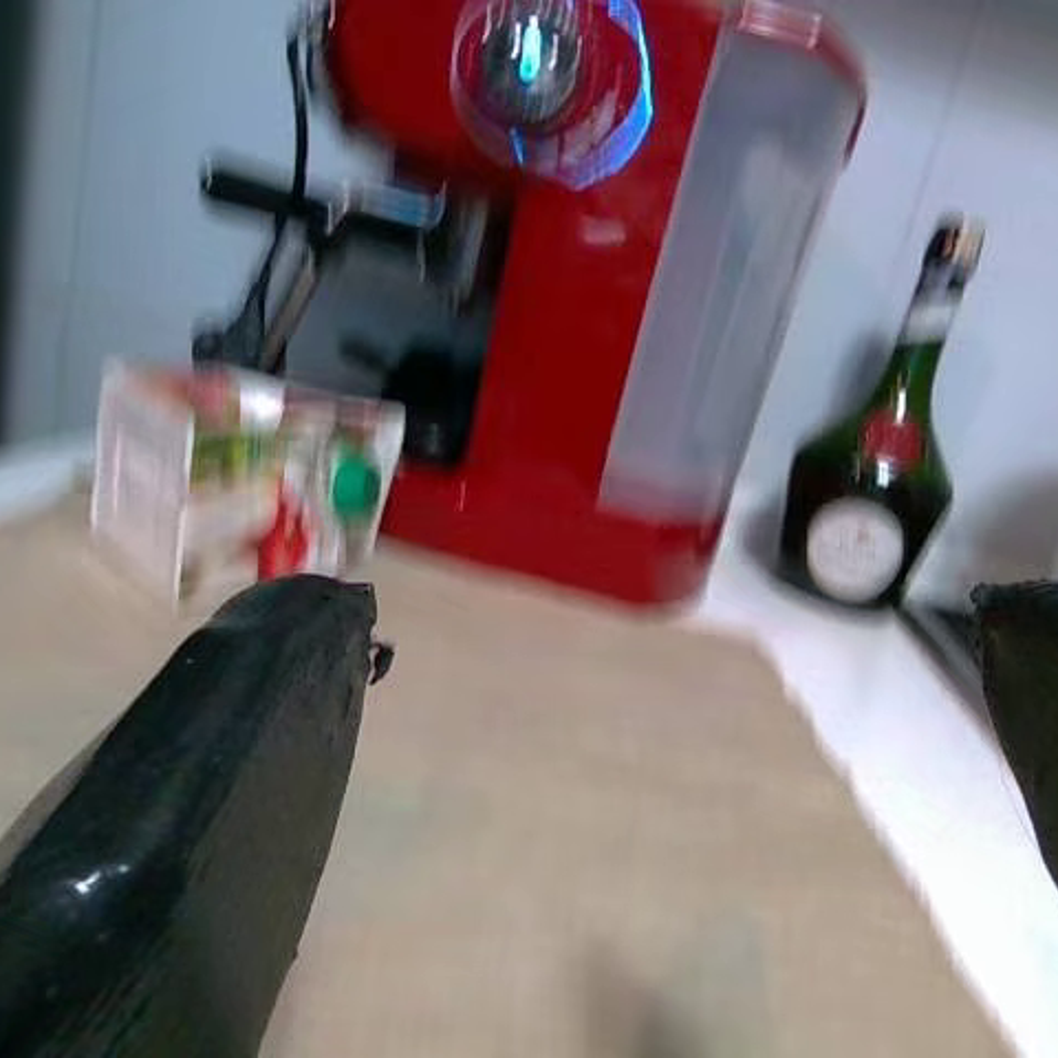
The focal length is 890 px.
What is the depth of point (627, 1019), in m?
0.189
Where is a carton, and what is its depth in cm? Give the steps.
Pixel: (239, 472)
Edges: (94, 475), (383, 502)
Span in the image = √((383 - 94)² + (502 - 475)²) = 290 px
Actual span ≈ 11.1 cm
Depth = focal length · actual span / span in the image = 890 · 11.1 / 290 = 34.1 cm
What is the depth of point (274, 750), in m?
0.070
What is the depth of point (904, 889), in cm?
26.9
